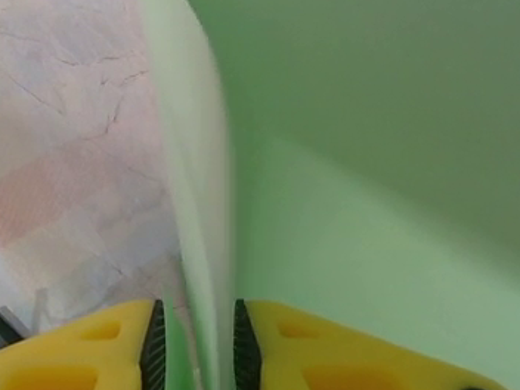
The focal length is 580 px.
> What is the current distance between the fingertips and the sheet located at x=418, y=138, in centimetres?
I estimate 4.7 centimetres.
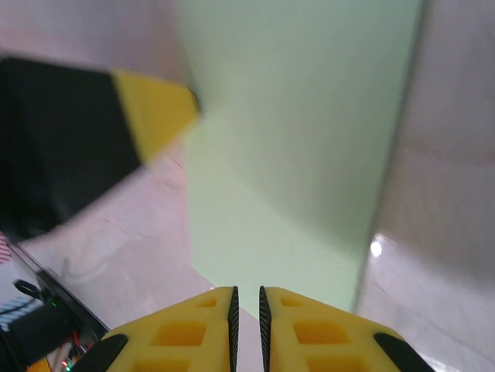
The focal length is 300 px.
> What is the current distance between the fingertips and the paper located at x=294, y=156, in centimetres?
I estimate 5.5 centimetres.
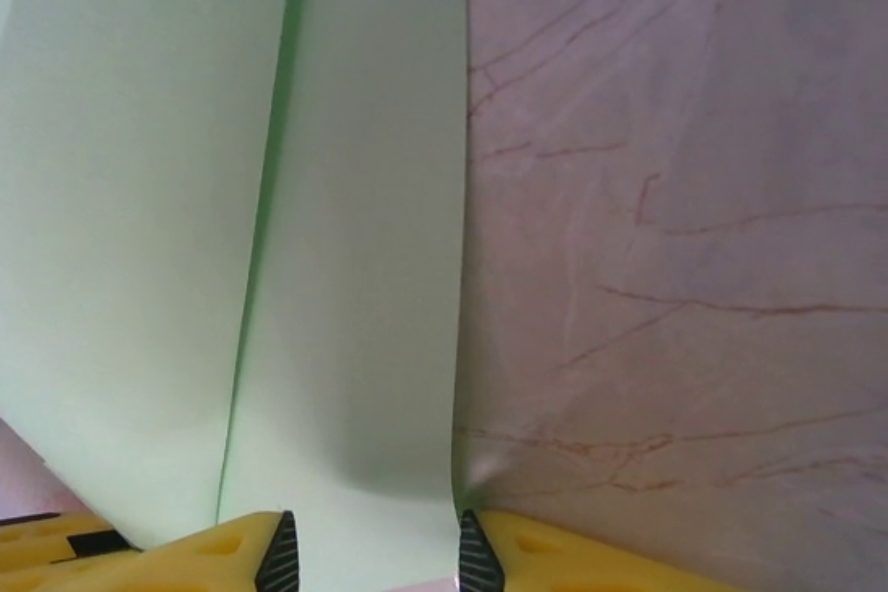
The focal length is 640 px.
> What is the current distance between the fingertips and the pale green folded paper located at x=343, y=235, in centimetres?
I estimate 4.5 centimetres.
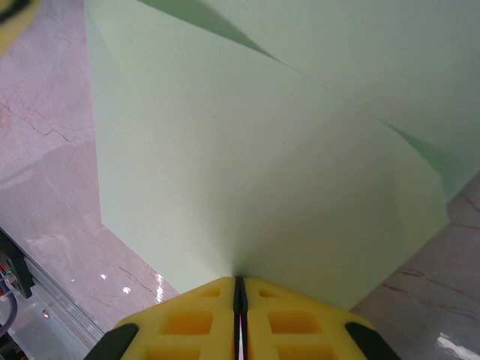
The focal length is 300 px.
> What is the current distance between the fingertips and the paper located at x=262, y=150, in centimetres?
I estimate 4.9 centimetres.
